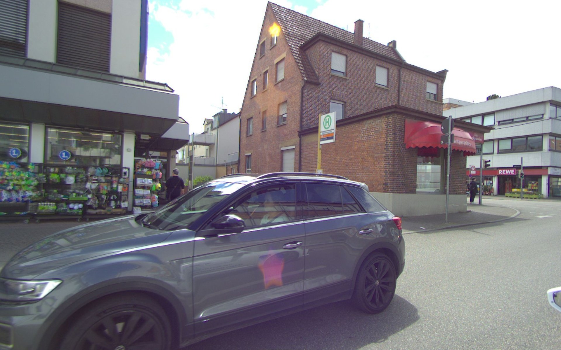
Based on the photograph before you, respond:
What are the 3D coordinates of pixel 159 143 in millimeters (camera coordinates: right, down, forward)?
(-5544, -1482, 12954)

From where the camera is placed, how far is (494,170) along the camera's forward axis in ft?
124

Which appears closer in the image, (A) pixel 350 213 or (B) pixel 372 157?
(A) pixel 350 213

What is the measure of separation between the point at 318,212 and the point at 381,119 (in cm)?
928

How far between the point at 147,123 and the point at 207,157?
2632 centimetres

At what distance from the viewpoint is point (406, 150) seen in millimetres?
11693

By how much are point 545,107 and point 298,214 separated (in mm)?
43649

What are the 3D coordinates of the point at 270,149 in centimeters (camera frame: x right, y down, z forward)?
(-87, -190, 2035)

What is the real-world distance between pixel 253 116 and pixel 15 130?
15.1 m

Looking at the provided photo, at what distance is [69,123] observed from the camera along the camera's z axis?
26.3 feet

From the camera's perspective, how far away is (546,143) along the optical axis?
37.0 m

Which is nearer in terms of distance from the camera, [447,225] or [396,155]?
[447,225]

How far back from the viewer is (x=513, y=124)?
117 ft

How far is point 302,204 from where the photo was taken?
10.9ft

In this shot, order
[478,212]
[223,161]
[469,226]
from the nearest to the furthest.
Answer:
[469,226]
[478,212]
[223,161]

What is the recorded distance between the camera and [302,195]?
333cm

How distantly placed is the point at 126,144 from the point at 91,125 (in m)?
1.00

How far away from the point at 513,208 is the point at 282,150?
13426 mm

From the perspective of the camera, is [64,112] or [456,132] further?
[456,132]

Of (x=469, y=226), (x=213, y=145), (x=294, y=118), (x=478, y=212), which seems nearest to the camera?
(x=469, y=226)

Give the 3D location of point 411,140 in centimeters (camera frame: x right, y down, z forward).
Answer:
(501, -138, 1119)

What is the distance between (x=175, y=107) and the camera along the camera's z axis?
335 inches

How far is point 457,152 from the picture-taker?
13406 millimetres
